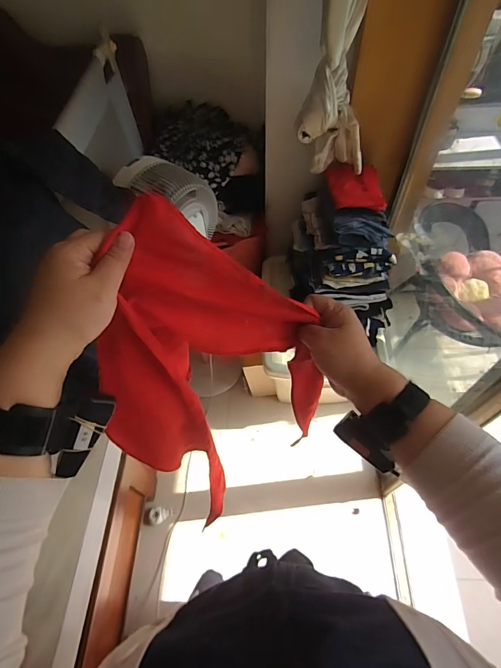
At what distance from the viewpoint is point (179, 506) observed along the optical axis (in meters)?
1.370

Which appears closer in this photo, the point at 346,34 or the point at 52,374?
the point at 52,374

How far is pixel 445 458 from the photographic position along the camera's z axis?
318 mm

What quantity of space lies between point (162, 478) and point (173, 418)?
1142 mm

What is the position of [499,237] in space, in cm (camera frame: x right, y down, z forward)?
(108.1, -42.0, 157.7)

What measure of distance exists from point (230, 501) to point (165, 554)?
28.9 cm

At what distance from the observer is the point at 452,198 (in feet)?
4.587

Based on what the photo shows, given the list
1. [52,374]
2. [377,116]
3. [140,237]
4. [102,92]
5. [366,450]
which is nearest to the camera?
[52,374]

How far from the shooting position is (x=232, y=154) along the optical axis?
126.0 centimetres

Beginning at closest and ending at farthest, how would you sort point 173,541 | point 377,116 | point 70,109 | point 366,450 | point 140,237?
point 140,237, point 366,450, point 70,109, point 377,116, point 173,541

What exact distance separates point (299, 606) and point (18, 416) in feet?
0.835

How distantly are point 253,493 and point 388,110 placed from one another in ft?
4.571

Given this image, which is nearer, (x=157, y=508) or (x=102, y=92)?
(x=102, y=92)

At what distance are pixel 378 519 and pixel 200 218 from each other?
1.202 meters

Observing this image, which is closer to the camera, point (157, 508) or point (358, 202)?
point (358, 202)

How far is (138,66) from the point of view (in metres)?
1.169

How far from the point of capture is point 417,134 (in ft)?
3.537

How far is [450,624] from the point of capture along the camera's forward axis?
1.181 meters

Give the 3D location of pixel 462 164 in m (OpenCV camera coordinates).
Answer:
(0.818, -0.657, 1.406)

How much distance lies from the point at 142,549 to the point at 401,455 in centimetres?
125.9

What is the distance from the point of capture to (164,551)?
1.309 m

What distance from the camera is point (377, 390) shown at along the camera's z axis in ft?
1.158

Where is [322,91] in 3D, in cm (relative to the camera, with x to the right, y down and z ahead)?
(18.3, -61.2, 91.7)
